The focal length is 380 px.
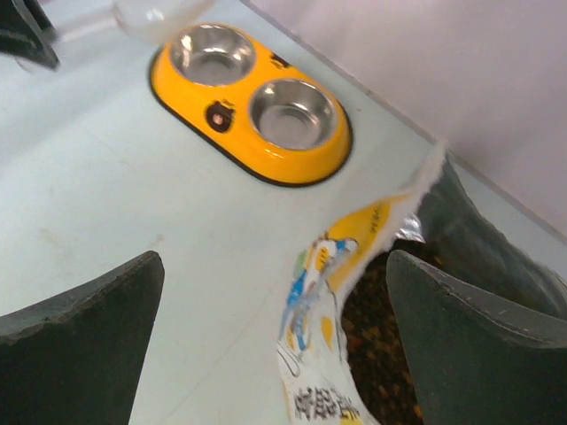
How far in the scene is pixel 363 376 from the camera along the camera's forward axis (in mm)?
326

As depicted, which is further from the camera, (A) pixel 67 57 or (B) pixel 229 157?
(A) pixel 67 57

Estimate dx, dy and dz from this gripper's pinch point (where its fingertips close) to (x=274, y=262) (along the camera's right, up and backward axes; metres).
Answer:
(-0.009, -0.051, -0.376)

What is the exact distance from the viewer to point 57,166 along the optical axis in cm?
54.2

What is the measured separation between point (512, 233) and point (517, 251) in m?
0.423

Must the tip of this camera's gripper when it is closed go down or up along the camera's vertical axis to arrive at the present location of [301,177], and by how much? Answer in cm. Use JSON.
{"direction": "up", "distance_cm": 7.1}

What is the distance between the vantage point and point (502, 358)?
74 millimetres

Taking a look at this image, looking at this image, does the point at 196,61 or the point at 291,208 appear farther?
the point at 196,61

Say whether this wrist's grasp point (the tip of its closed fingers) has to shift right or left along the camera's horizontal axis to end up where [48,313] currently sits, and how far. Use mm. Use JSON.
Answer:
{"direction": "left", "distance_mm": 50}

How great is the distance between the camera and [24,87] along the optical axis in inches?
23.41

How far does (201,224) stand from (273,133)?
0.189 m

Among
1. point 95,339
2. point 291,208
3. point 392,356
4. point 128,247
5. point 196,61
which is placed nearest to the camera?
point 95,339

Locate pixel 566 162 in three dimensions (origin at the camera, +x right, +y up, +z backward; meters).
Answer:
(0.406, 0.072, -0.551)

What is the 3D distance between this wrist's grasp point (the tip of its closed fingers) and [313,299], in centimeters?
14.3

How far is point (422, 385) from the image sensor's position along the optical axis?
0.380 ft

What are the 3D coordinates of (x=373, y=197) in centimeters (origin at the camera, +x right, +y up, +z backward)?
(13.9, 2.3, -59.6)

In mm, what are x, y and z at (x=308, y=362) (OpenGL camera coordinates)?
(19, -115, -292)

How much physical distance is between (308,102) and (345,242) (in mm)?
367

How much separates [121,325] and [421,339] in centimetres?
8.9

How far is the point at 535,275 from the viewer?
0.783 ft

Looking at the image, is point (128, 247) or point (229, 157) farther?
point (229, 157)

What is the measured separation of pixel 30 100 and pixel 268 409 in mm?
575

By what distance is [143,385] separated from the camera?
1.434 feet

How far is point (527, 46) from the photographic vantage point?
1.617 feet

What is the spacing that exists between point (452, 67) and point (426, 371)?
1.879ft

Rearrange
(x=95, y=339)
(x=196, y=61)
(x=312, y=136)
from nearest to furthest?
(x=95, y=339)
(x=312, y=136)
(x=196, y=61)

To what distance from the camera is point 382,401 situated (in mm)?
317
